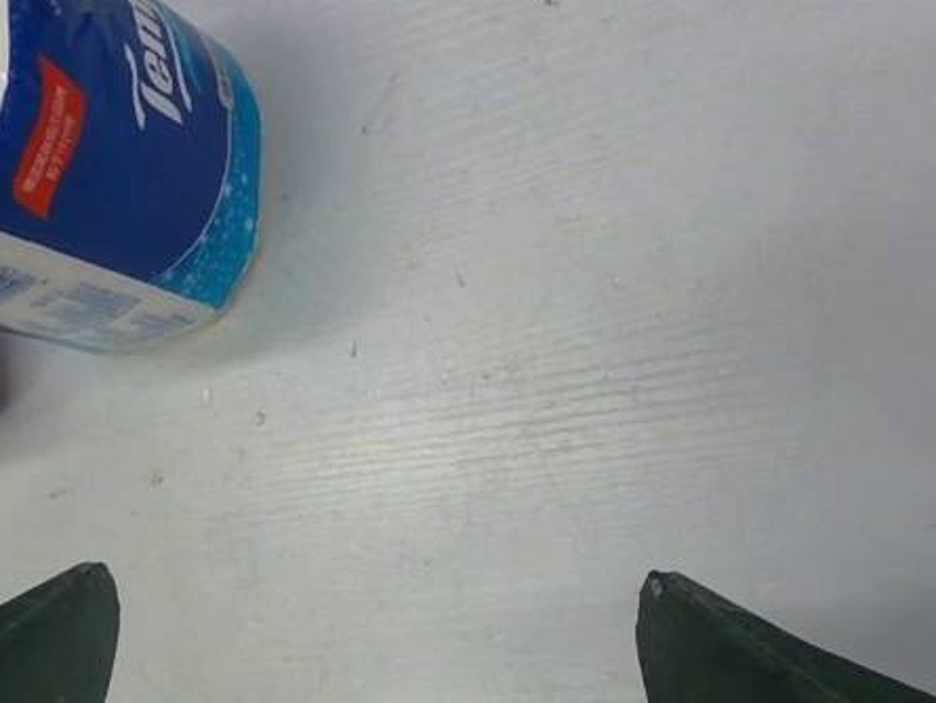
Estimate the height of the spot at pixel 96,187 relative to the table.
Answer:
It's 3.1 inches up.
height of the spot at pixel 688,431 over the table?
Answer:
It's 0.0 inches up.
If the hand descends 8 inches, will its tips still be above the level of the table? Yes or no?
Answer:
No
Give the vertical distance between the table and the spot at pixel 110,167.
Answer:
Its height is 3.0 inches.
